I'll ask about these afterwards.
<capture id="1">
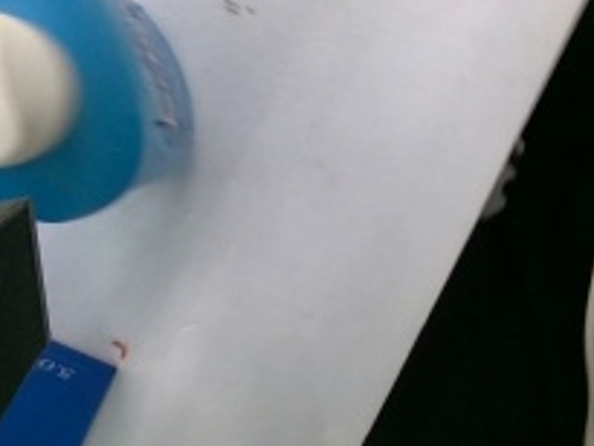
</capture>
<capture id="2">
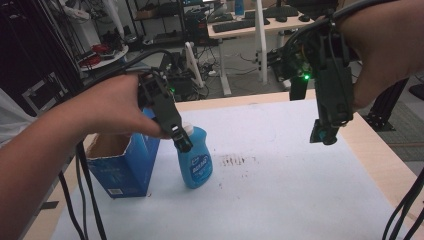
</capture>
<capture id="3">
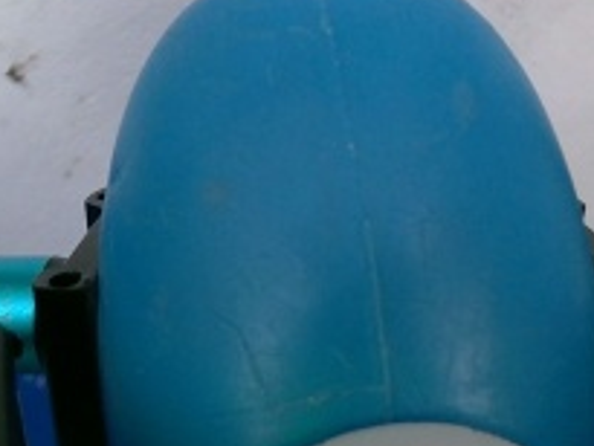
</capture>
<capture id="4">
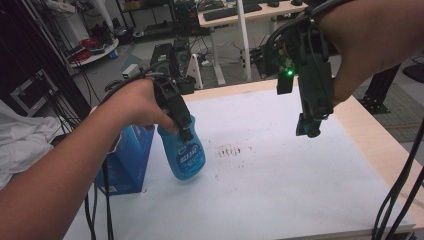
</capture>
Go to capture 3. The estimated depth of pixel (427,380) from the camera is 6.4 cm.
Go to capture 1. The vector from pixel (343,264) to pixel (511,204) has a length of 20.5 cm.
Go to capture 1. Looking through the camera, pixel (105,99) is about 15.6 cm away.
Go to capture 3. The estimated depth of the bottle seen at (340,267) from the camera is 6.7 cm.
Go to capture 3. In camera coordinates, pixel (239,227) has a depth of 6.9 cm.
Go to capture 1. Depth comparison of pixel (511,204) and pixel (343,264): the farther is pixel (511,204).
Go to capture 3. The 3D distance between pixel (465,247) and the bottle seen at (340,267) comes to 1.4 cm.
